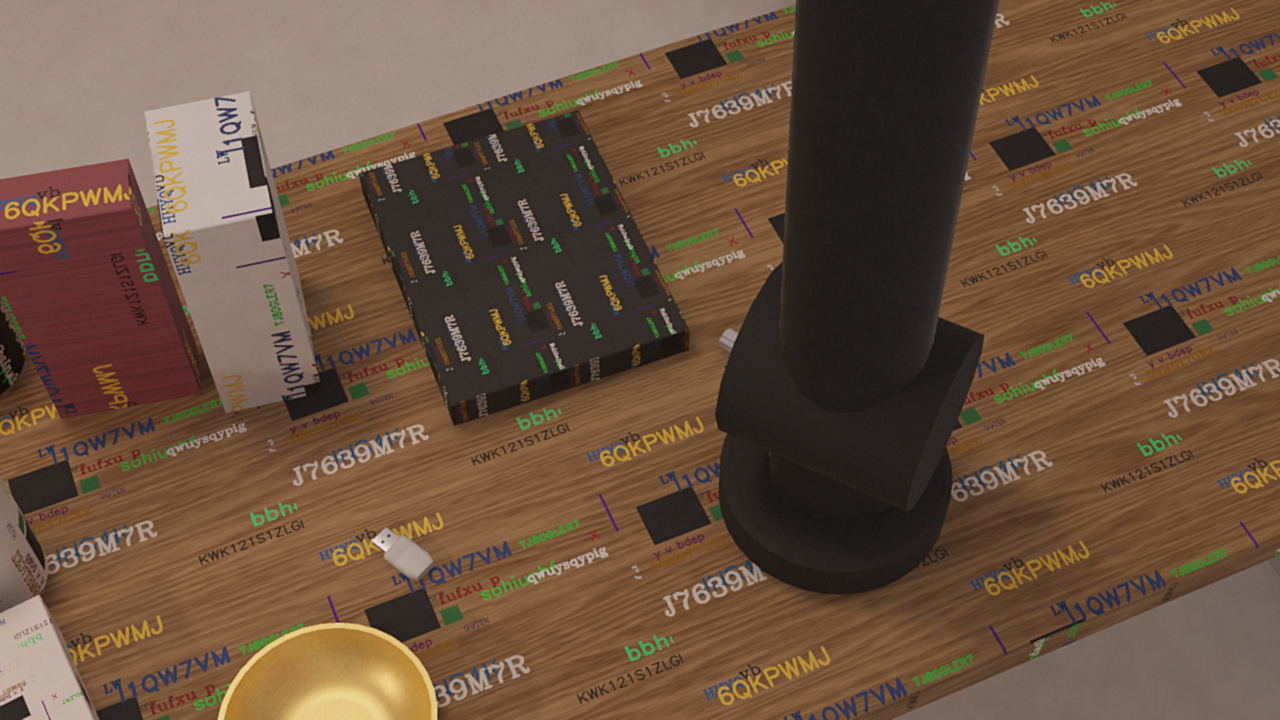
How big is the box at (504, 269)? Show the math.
Real span: about 15.9 cm
Edge pixels: (407, 307), (632, 219)
Span in the image = sqrt((632 - 407)^2 + (307 - 219)^2) = 242 px
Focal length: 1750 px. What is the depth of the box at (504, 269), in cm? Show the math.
Distance from the camera = focal length * real span / span in the image = 1750 * 15.9 / 242 = 115.0 cm
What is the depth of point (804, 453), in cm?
93.1
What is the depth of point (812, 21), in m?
0.686
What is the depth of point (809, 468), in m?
0.949
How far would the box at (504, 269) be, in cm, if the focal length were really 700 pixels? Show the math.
Distance from the camera = focal length * real span / span in the image = 700 * 15.9 / 242 = 46.0 cm
